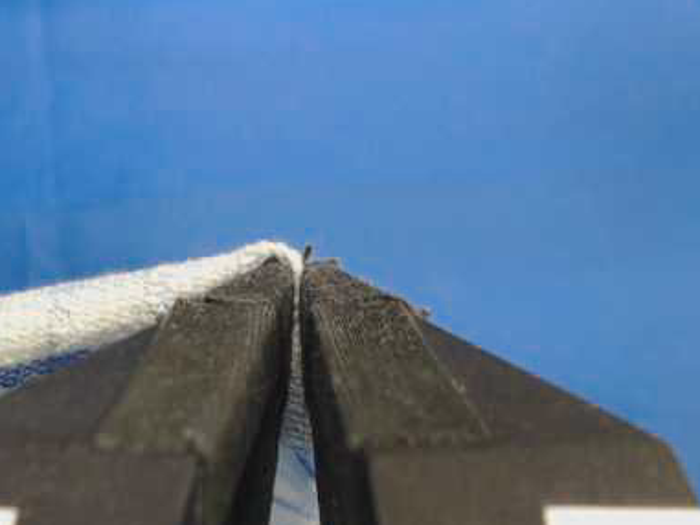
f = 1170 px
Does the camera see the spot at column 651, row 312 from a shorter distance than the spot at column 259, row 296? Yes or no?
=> No.
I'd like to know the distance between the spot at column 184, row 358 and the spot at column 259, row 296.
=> 1.0 inches.
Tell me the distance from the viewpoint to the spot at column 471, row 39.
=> 13.4 inches.
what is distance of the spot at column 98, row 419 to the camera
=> 3.7 inches.
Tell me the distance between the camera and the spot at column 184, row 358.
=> 4.4 inches.
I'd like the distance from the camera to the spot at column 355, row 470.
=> 3.4 inches.
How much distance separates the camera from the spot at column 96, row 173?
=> 11.9 inches.
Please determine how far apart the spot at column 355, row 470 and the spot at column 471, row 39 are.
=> 10.6 inches.
